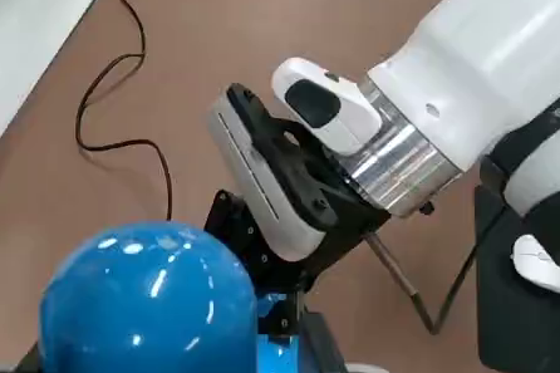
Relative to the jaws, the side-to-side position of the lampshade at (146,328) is seven millimetres left.
